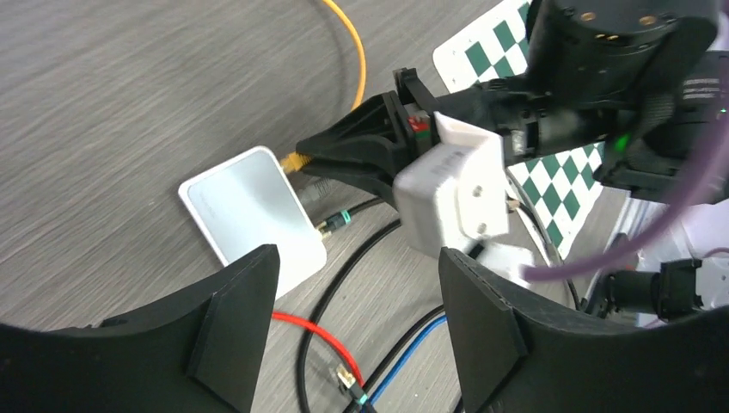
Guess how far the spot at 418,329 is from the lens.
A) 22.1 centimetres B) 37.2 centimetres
B)
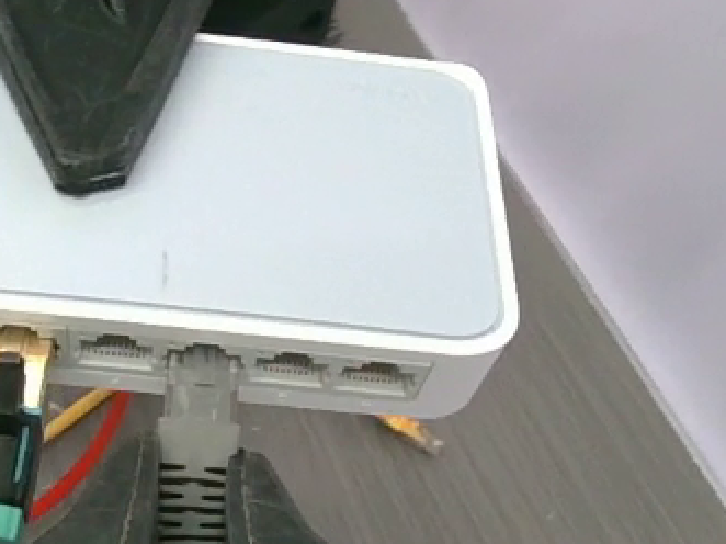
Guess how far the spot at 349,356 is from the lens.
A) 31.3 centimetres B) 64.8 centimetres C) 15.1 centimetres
C)
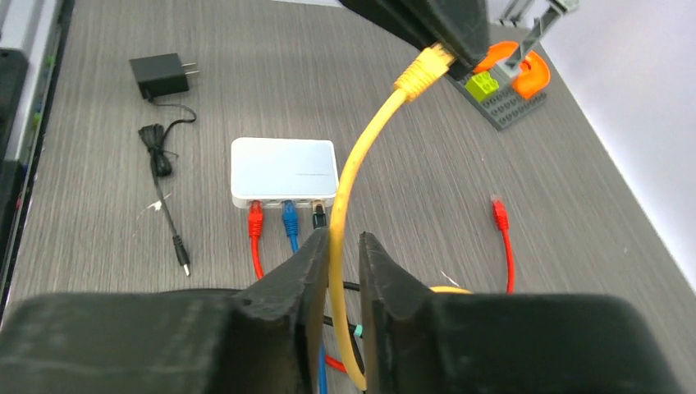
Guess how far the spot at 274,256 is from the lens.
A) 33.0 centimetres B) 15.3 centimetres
A)
